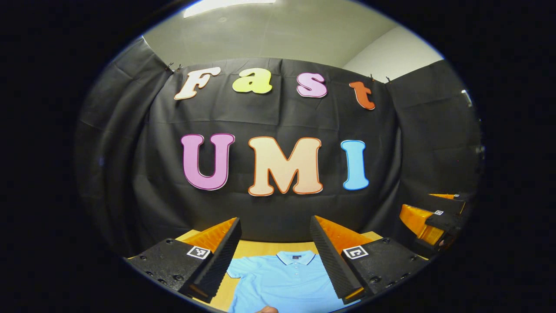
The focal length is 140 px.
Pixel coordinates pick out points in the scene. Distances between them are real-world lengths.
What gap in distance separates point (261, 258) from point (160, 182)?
0.708 m

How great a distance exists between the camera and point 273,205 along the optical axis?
59.4 centimetres

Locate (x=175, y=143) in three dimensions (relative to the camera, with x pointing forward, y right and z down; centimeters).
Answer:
(63.4, -58.3, -9.7)

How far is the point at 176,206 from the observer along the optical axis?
0.585 meters

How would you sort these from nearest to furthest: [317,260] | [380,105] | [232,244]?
[232,244], [317,260], [380,105]

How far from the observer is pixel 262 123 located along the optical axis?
665mm

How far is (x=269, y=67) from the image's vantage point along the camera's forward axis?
764 mm

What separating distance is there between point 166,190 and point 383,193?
123.0cm

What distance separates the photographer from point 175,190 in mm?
596

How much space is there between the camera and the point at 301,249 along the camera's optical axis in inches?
20.16

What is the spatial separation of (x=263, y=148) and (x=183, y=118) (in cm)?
54.7

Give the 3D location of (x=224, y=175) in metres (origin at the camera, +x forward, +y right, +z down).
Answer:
(0.605, -0.246, 0.091)

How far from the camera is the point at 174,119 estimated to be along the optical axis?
0.660 m

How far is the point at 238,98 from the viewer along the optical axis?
27.63 inches

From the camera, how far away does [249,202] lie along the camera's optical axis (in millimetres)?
597

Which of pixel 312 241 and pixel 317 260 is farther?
pixel 312 241

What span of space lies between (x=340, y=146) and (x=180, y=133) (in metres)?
0.866

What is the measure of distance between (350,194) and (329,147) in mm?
283

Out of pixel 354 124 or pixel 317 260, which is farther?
pixel 354 124

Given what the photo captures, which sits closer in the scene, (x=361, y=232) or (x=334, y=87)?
(x=361, y=232)

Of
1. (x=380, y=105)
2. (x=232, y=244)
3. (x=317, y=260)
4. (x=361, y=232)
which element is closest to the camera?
(x=232, y=244)

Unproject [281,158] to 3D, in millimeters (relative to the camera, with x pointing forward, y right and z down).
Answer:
(619, 18, 4)

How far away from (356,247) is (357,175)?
634mm
